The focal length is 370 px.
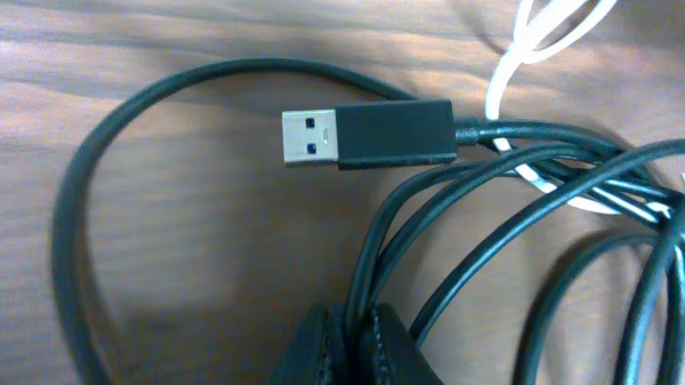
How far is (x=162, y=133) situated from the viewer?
107 mm

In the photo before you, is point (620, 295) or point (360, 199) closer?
point (360, 199)

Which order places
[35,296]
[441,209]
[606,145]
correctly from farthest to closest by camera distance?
[606,145] → [441,209] → [35,296]

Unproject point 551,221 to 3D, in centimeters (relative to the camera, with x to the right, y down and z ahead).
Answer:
(7.8, 1.1, 13.6)

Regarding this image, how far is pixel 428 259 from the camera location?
0.397 feet

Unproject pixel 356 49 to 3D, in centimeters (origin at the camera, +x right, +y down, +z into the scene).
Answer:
(0.5, -5.0, 13.0)

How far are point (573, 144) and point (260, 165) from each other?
0.11m

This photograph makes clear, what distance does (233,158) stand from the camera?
11.0 cm

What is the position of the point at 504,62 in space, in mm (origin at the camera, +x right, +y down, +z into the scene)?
(63, -50, 142)

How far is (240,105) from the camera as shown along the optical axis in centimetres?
11.5

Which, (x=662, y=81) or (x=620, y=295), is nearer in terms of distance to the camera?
(x=620, y=295)

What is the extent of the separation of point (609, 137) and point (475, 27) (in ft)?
0.22

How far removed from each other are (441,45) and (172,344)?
13.1 centimetres

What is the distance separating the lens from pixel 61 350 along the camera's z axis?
0.09 metres

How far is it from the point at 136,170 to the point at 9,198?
2.9 cm

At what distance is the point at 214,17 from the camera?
0.402 ft

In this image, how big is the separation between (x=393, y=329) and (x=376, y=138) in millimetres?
56

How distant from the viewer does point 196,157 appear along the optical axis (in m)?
0.11

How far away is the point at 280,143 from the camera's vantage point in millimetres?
114

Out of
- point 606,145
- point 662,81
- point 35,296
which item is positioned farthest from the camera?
point 662,81

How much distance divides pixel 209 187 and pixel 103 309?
0.129 feet

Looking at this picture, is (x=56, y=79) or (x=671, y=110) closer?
(x=56, y=79)

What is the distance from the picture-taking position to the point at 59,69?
107 millimetres
